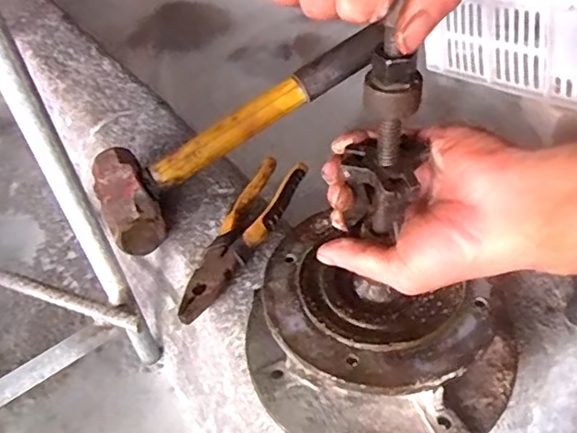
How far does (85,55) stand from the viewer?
79.4 centimetres

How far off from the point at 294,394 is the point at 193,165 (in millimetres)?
249

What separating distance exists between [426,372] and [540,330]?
147 mm

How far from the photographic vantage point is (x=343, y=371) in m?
0.34

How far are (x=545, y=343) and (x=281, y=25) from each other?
780mm

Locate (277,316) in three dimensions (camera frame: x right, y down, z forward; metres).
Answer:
(-0.007, 0.065, 0.367)

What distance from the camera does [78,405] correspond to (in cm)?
57.5

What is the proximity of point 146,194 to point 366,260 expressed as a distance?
0.27 meters

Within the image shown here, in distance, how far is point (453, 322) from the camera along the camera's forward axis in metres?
0.35

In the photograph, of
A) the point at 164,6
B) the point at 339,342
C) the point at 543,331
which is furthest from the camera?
the point at 164,6

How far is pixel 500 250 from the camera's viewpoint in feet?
0.92

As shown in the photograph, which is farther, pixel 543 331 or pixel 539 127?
pixel 539 127

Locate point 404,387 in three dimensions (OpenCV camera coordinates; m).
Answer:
(0.066, 0.098, 0.325)

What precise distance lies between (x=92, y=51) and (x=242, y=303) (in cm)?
51.2

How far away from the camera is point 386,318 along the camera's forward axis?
0.36 meters

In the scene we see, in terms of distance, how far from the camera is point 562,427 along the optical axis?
0.46m

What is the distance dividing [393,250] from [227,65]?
77.2cm

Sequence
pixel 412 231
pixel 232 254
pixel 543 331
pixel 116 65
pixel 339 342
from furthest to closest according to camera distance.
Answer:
1. pixel 116 65
2. pixel 232 254
3. pixel 543 331
4. pixel 339 342
5. pixel 412 231

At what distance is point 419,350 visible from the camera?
13.37 inches

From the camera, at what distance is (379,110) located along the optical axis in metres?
0.27

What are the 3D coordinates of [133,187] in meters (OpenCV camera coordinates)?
(-0.144, -0.027, 0.524)

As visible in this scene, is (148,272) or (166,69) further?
(166,69)

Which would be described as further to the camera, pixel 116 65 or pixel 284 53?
pixel 284 53
